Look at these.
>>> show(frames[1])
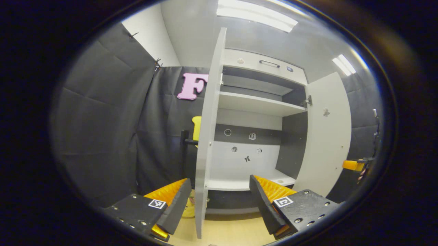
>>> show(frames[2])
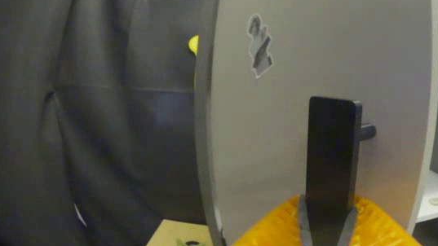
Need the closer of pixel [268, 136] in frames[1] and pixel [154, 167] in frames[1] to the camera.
pixel [268, 136] in frames[1]

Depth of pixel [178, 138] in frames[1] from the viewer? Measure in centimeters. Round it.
~76 centimetres

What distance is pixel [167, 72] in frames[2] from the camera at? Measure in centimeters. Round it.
~62 centimetres

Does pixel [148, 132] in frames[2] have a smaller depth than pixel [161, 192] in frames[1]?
no

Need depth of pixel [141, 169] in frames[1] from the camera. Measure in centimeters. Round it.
~68 centimetres

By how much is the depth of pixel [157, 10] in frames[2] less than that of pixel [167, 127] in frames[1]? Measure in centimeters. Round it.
17 centimetres

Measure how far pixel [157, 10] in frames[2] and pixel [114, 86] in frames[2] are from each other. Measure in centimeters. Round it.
~24 centimetres

